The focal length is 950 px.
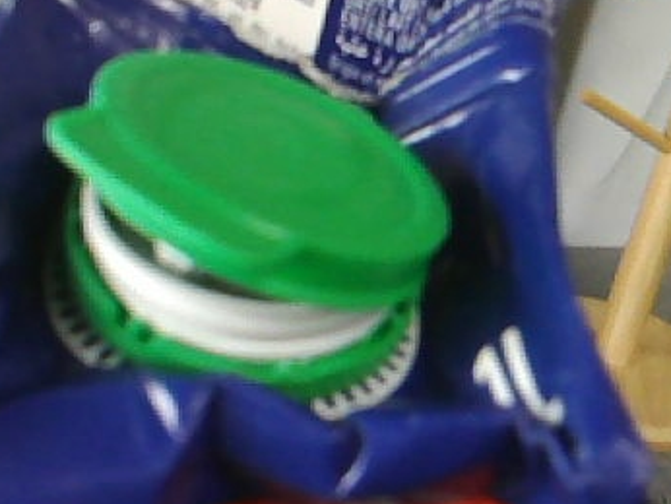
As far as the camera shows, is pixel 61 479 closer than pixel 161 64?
Yes

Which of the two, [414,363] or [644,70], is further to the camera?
[644,70]

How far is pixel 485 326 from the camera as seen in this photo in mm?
75

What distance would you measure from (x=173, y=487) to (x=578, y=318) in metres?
0.030

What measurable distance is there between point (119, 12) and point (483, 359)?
0.047 meters

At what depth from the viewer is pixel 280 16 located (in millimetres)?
96

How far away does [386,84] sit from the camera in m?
0.098

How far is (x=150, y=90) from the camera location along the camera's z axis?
3.02 inches

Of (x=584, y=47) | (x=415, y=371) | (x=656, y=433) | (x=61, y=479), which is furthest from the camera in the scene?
(x=584, y=47)

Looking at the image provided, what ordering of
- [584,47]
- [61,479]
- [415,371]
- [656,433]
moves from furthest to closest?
[584,47]
[656,433]
[415,371]
[61,479]

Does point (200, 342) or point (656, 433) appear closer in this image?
point (200, 342)

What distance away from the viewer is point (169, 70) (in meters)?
0.081

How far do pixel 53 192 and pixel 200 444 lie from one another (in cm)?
2.6

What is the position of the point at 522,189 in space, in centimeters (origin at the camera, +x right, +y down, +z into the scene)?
(1.5, -0.5, 7.6)

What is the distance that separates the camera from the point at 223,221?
2.63 inches

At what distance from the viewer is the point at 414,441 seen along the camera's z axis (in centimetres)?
6.4

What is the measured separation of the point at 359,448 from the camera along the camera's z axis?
6.3 centimetres

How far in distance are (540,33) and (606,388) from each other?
33mm

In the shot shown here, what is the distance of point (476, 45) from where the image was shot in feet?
0.289

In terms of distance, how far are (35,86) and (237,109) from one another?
17 mm

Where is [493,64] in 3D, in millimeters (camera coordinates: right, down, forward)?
(14, -17, 85)

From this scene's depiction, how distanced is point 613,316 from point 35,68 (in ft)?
1.595

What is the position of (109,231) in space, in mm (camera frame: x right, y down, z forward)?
(-17, -1, 69)
